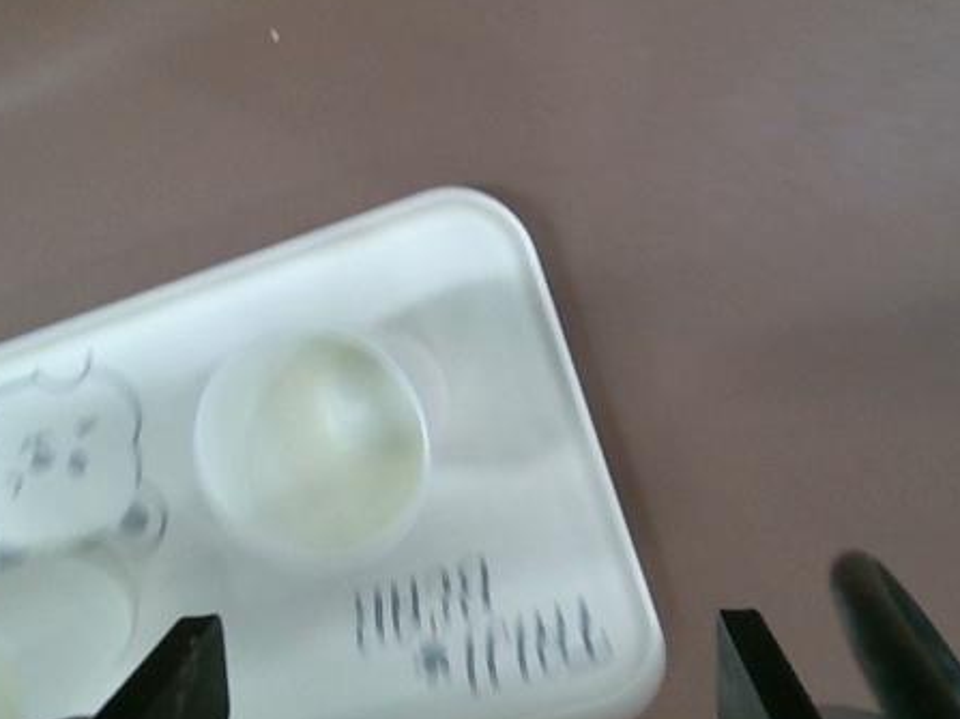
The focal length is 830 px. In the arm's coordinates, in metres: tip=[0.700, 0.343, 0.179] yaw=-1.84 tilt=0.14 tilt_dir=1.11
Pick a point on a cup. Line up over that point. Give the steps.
Cup: pixel (312, 430)
Spot straight below the gripper: (552, 431)
Gap right in the image ≈ -0.100 m
Gap up in the image ≈ -0.001 m
Image right, in the arm's axes = (cos(yaw), sin(yaw)) = (cos(-1.84), sin(-1.84)) = (-0.266, -0.964)
Image up, in the arm's axes = (-sin(yaw), cos(yaw)) = (0.964, -0.266)
Move = gap right × image right + gap up × image up = -0.100 × (-0.266, -0.964) + (-0.001) × (0.964, -0.266) = (0.026, 0.097) m
New position = tip + move = (0.700, 0.343) + (0.026, 0.097) = (0.726, 0.440) m
Length of the move = √(0.026² + 0.097²) = 0.100 m
Lined up already (within 0.02 m)? 0.100 ≥ 0.02, so no
